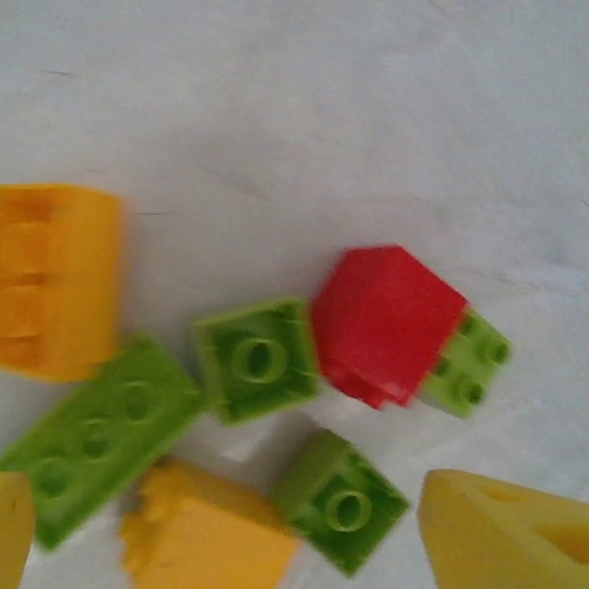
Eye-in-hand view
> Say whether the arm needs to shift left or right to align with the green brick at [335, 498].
The green brick at [335, 498]? right.
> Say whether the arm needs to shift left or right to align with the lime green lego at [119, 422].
The lime green lego at [119, 422]? left.
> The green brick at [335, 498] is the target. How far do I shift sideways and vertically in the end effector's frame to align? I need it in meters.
The gripper should go 0.035m right and 0.049m down.
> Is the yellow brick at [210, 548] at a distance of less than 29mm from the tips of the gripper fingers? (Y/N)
N
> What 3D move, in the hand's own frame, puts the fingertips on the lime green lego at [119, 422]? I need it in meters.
It's 0.030m left, 0.021m down and 0.049m forward.
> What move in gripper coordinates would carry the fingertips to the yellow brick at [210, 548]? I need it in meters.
It's 0.004m left, 0.046m down and 0.025m forward.
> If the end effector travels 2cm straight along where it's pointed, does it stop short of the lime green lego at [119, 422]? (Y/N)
Y
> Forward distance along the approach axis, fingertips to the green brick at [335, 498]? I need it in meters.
I'd say 0.045m.
